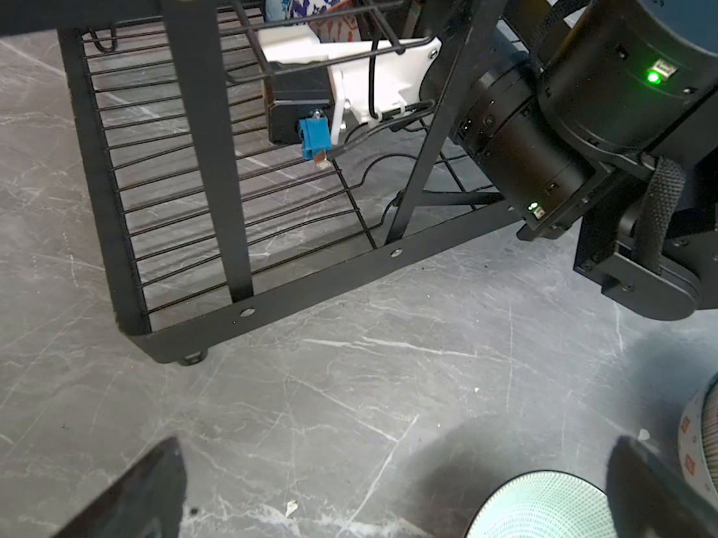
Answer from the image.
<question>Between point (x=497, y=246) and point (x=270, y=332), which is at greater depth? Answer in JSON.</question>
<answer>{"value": "point (x=497, y=246)"}</answer>
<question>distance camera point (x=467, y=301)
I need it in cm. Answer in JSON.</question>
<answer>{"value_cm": 33.9}</answer>
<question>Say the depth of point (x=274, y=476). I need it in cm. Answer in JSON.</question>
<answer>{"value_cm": 28.3}</answer>
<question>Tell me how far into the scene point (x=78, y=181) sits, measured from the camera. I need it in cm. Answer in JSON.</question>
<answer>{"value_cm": 33.8}</answer>
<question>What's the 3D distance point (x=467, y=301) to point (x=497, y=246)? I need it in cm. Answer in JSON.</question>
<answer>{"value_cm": 5.8}</answer>
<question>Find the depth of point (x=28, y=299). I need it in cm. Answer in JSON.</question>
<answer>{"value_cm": 30.4}</answer>
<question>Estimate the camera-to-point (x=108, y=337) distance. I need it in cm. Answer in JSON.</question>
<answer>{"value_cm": 30.0}</answer>
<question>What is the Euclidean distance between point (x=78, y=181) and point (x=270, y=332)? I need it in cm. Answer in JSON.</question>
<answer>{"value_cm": 18.0}</answer>
